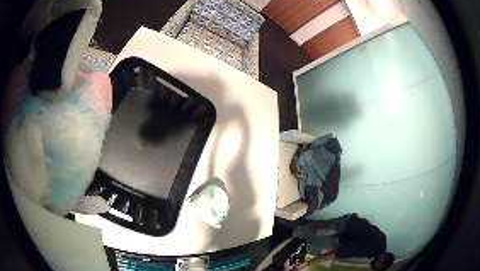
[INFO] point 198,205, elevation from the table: 6 centimeters
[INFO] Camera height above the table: 42 centimeters
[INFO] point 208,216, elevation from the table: 7 centimeters
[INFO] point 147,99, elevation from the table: 0 centimeters
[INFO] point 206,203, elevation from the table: 7 centimeters
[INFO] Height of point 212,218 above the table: 8 centimeters
